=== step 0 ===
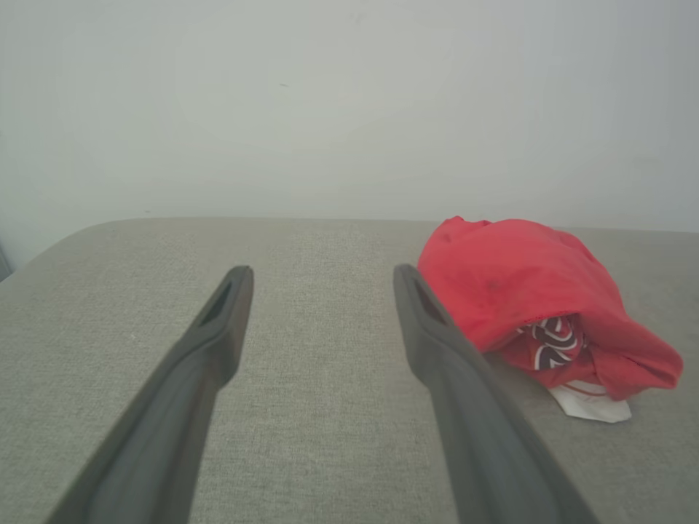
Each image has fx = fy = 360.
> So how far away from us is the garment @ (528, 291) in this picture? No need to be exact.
The estimated depth of the garment @ (528, 291) from the camera is 21 centimeters.
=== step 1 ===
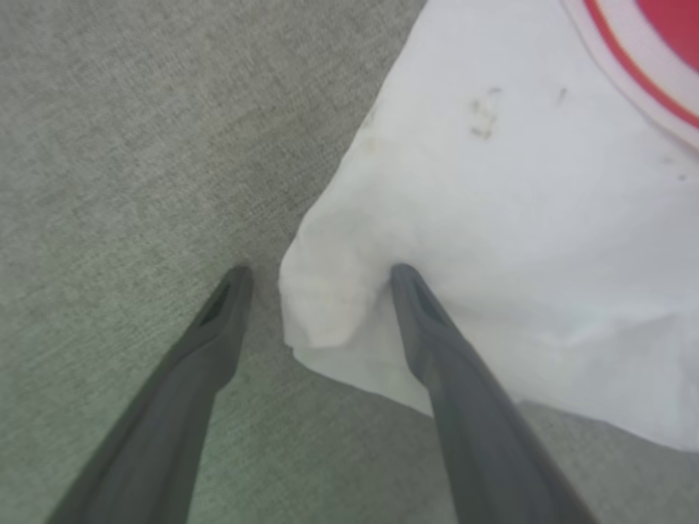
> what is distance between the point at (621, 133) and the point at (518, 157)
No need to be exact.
The point at (621, 133) and the point at (518, 157) sit about 3 centimeters from each other.
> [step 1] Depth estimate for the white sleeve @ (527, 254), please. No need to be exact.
The z-distance from the camera to the white sleeve @ (527, 254) is 10 centimeters.
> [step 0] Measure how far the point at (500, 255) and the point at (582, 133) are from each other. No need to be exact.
The actual distance between the point at (500, 255) and the point at (582, 133) is close to 52 centimeters.
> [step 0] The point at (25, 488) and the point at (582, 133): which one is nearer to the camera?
Weighing the point at (25, 488) against the point at (582, 133) for camera distance, the nearer is the point at (25, 488).
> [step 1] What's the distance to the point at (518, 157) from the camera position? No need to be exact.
The distance between the lens and the point at (518, 157) is 9 centimeters.
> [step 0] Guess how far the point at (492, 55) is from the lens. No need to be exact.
The distance from the camera to the point at (492, 55) is 54 centimeters.
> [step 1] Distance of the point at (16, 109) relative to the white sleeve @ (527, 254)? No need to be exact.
Taking depth into account, the white sleeve @ (527, 254) and the point at (16, 109) are 14 centimeters apart.
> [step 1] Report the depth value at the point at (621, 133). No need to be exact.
The camera's distance to the point at (621, 133) comes out to 9 centimeters.
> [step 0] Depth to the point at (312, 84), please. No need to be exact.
The depth of the point at (312, 84) is 55 centimeters.
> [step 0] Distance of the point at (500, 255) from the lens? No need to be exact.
The distance between the lens and the point at (500, 255) is 25 centimeters.
